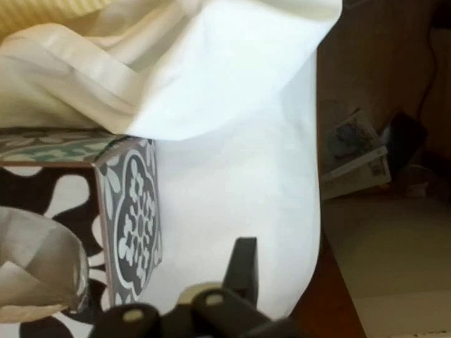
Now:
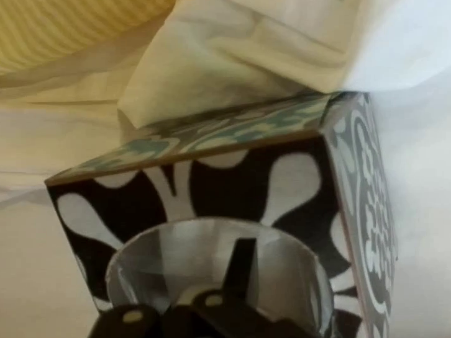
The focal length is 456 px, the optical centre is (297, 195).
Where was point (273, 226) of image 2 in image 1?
[53, 218]
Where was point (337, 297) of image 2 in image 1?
[91, 270]
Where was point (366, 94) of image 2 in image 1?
[148, 139]
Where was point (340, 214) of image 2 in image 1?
[100, 217]
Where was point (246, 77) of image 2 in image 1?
[55, 108]
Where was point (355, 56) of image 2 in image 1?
[138, 114]
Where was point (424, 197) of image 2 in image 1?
[185, 217]
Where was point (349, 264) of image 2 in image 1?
[102, 249]
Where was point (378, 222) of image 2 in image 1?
[138, 229]
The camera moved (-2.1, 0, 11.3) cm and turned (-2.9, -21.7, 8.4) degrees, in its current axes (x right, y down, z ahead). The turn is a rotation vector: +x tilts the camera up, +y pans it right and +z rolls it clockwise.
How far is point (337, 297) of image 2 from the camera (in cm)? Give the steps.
In image 1: (91, 270)
Lens distortion: small
With the camera's turn undone = (91, 270) rotated by (2.9, 21.7, -8.4) degrees = (286, 256)
Disparity in x = 286 − 337 = -51 px
Pixels from centre = 286 − 297 = -11 px
Depth = (focal length × move right − pixels from centre × move ahead) ÷ disparity = (456 × (-2.1) − (-11) × 11.3) ÷ (-51) = (-957.6 − (-124.3)) ÷ (-51) = -833.3 ÷ (-51) = 16.3 cm
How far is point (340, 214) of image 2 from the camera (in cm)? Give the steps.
In image 1: (100, 217)
Lens distortion: small
With the camera's turn undone = (100, 217) rotated by (2.9, 21.7, -8.4) degrees = (287, 207)
Disparity in x = 287 − 340 = -53 px
Pixels from centre = 287 − 297 = -10 px
Depth = (focal length × move right − pixels from centre × move ahead) ÷ disparity = (456 × (-2.1) − (-10) × 11.3) ÷ (-53) = (-957.6 − (-113)) ÷ (-53) = -844.6 ÷ (-53) = 15.9 cm
